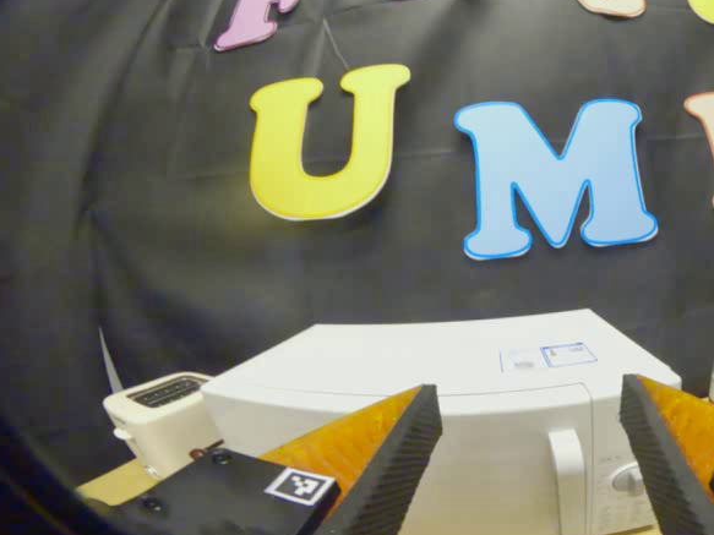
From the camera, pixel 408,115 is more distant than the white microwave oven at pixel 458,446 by 40.6 cm.
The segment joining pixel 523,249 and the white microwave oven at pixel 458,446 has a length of 44.3 cm.
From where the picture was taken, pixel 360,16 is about 72.5 cm away.
